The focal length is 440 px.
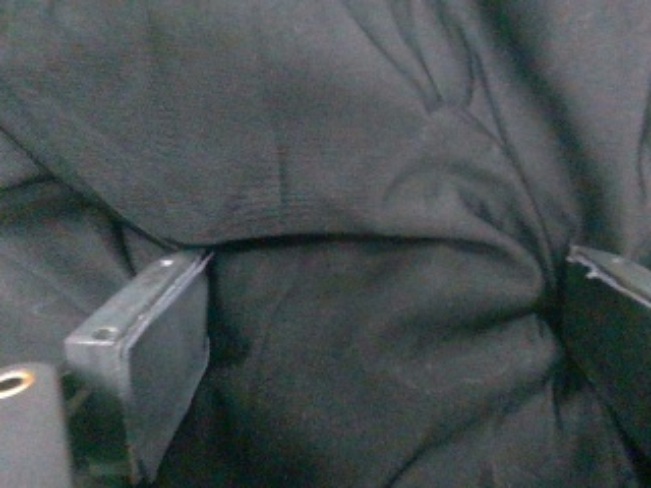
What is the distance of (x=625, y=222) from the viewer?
90 millimetres

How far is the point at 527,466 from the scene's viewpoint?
3.31 inches

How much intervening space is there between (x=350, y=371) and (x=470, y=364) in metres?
0.02

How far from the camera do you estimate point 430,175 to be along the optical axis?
91 mm

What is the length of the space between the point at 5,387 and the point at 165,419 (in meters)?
0.02

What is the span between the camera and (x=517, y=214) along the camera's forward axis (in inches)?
3.64

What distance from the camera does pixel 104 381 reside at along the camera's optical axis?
6.5cm

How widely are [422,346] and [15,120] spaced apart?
0.315ft

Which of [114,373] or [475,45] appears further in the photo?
[475,45]

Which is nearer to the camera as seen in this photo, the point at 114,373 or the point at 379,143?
the point at 114,373

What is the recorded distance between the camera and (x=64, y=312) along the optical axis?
9.6cm

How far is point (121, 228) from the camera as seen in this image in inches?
4.03

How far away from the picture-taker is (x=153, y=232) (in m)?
0.10

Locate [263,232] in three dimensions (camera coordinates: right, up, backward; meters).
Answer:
(-0.013, 0.002, -0.092)

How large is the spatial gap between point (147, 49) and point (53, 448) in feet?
0.24

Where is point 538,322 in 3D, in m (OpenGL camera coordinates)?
(0.046, -0.017, -0.092)

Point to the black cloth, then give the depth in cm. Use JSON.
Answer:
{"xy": [342, 192], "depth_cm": 8.9}
